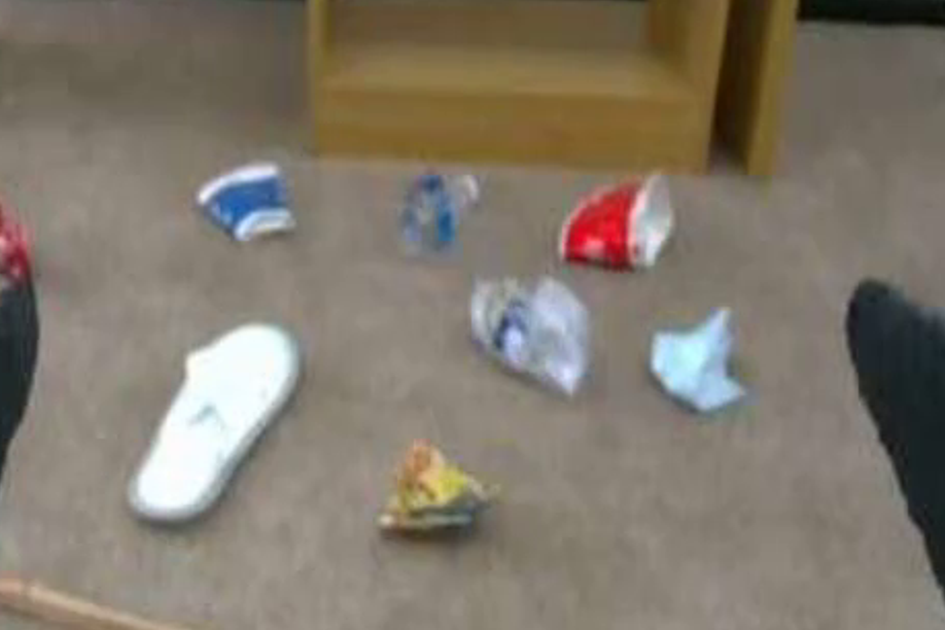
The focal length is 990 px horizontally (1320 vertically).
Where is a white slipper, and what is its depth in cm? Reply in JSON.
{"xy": [243, 377], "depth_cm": 100.1}
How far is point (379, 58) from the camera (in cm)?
147.1
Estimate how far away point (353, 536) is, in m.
0.879
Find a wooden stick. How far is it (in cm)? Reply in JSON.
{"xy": [25, 598], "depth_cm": 80.6}
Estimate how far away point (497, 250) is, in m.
1.252
